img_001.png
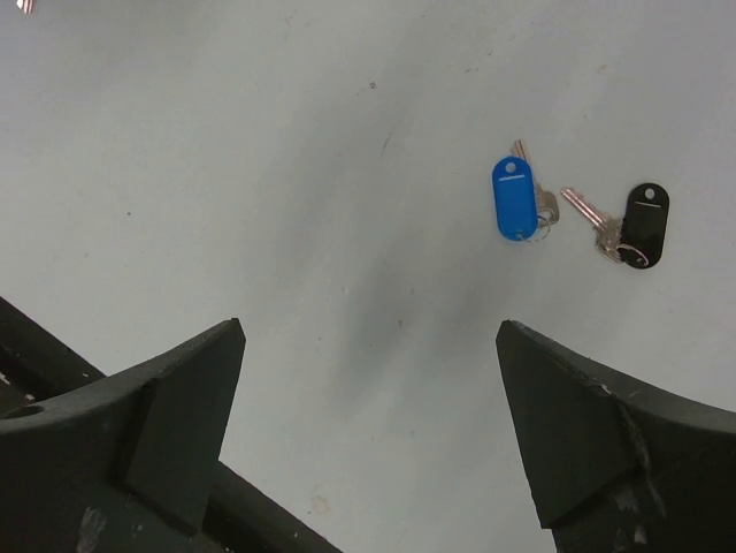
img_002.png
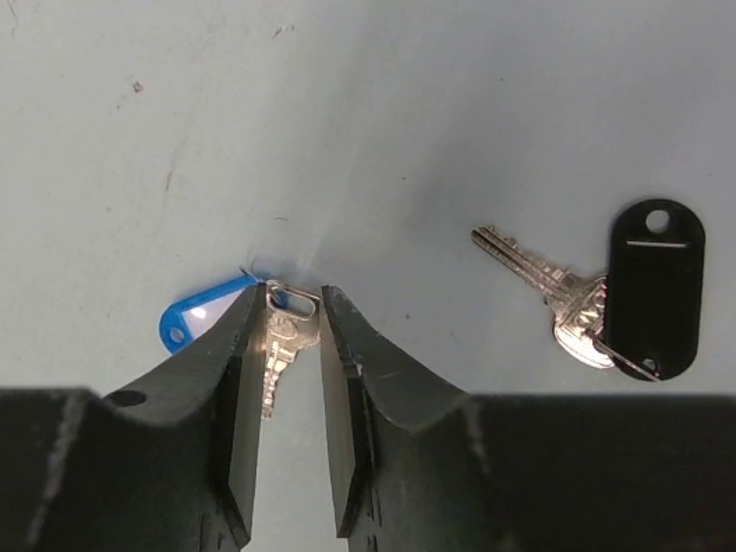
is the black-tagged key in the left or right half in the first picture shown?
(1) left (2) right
(2)

